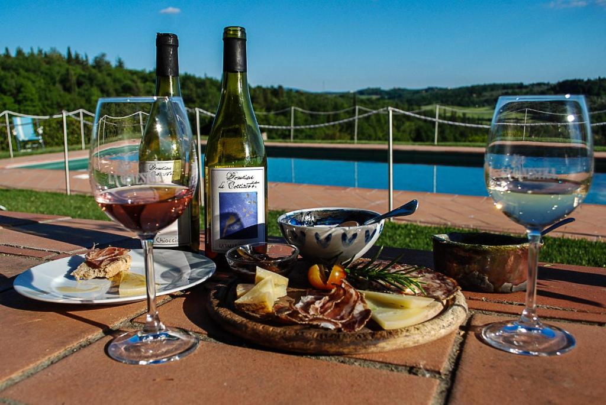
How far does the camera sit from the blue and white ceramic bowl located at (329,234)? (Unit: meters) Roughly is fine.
0.81
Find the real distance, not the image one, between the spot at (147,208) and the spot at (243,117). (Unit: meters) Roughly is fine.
0.39
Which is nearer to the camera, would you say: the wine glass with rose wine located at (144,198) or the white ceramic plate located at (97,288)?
wine glass with rose wine
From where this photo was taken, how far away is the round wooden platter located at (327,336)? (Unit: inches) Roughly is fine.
26
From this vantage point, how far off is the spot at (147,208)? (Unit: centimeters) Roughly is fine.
68
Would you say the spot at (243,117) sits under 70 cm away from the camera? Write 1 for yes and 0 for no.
0
